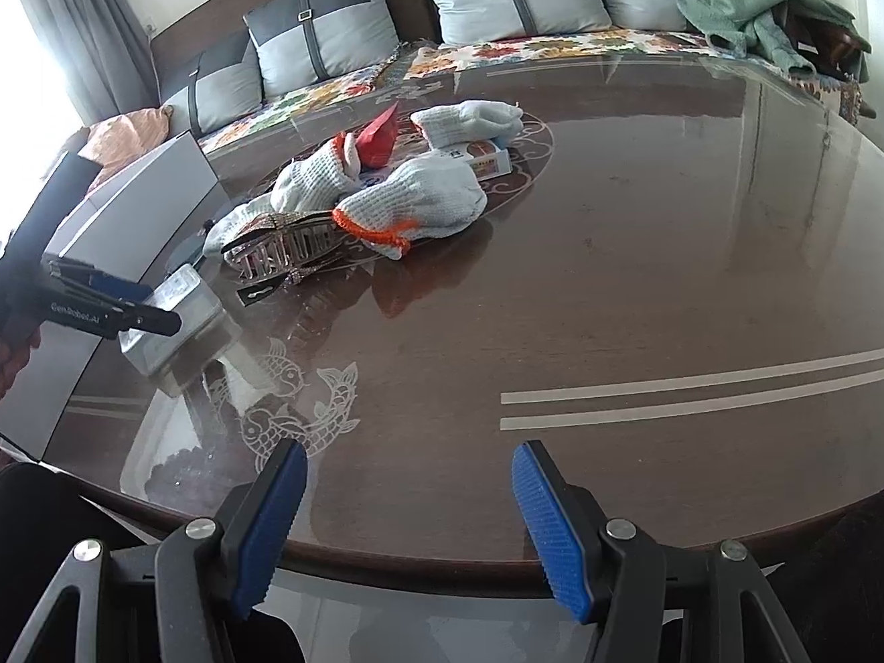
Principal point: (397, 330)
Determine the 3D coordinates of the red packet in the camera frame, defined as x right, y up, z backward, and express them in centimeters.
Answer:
(-2.5, 15.5, -29.5)
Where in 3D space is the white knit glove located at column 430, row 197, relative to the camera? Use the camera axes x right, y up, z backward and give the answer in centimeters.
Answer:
(1.5, 9.1, -25.1)
